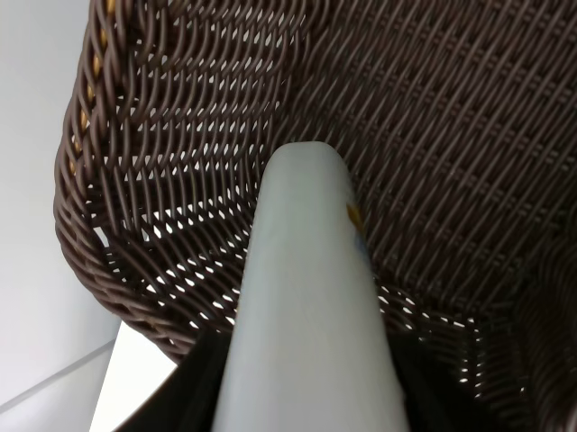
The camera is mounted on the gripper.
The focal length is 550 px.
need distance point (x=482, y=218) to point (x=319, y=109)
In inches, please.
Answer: about 3.3 inches
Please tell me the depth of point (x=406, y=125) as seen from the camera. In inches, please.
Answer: about 9.1 inches
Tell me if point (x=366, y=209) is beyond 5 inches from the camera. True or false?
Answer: true
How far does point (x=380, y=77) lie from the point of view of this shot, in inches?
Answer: about 9.1 inches
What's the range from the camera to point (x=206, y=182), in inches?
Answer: about 9.2 inches
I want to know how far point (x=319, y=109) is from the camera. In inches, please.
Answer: about 9.6 inches
